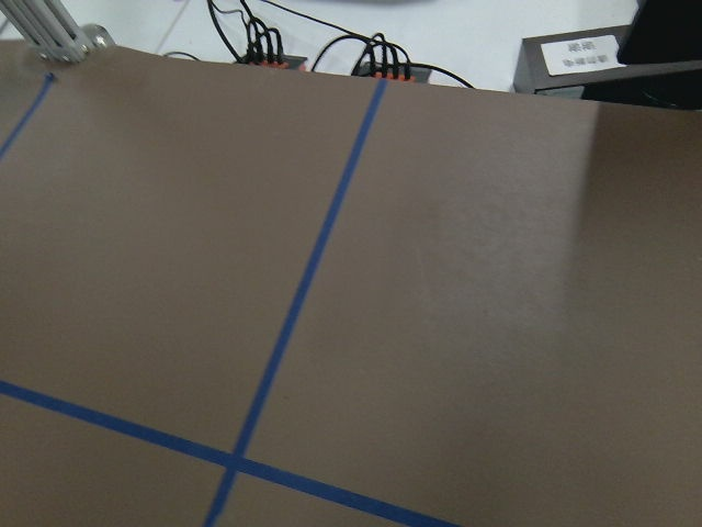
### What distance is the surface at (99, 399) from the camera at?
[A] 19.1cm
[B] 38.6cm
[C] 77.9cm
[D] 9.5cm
B

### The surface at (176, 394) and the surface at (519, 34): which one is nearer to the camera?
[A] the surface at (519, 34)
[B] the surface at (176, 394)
B

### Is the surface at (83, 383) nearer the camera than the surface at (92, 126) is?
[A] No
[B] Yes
B

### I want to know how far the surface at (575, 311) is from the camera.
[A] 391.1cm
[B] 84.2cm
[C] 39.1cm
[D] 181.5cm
C

